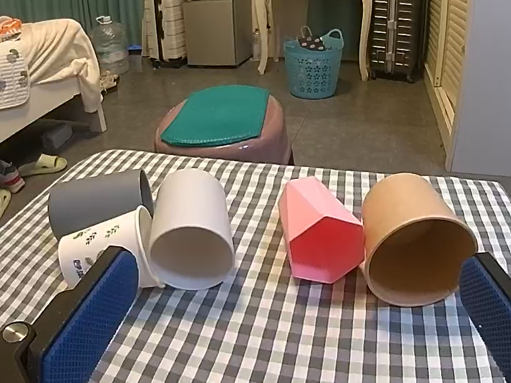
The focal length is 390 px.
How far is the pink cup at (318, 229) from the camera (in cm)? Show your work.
Physical size: about 6.1 cm
Edge pixels: (284, 236), (361, 222)
Size in the image = sqrt((361 - 284)^2 + (236 - 222)^2) = 78 px
Distance = focal length * physical size / size in the image = 390 * 6.1 / 78 = 30.5 cm
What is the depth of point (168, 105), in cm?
211.3
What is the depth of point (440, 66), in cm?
198.3
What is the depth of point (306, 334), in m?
0.26
